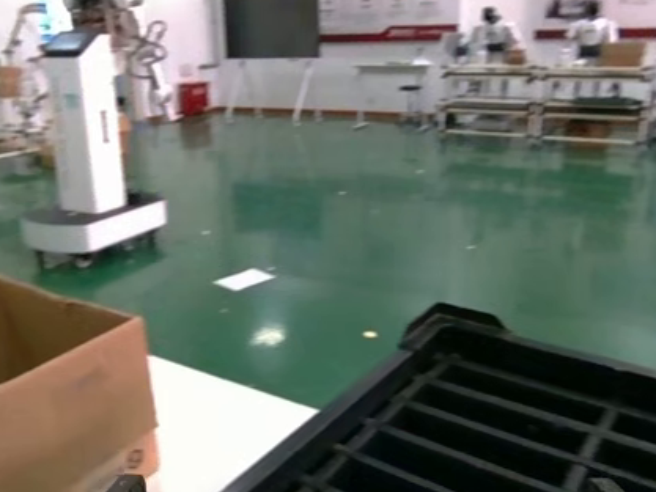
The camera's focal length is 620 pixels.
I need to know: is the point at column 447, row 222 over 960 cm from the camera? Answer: No.
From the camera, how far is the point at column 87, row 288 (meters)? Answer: 3.019 m.
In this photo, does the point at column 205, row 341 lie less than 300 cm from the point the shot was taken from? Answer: Yes.
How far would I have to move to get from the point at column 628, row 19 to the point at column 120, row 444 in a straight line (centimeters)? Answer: 700.8 cm.
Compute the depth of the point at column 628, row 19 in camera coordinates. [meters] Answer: 6.226 m.
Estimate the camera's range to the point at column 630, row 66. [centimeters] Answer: 599.8 cm.
